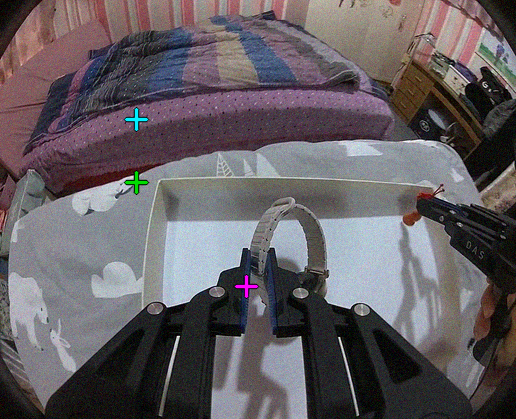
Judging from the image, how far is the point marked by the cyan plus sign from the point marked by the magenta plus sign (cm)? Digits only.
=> 83.2
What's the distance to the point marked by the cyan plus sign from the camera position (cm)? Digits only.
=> 64.0
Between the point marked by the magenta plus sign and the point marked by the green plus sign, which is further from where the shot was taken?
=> point marked by the green plus sign
